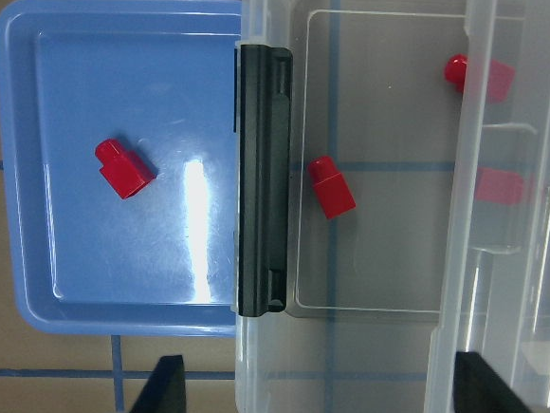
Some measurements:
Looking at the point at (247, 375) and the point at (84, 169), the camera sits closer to the point at (247, 375).
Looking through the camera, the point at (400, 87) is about 438 mm away.
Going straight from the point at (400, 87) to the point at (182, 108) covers 221 mm.
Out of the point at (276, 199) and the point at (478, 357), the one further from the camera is the point at (276, 199).
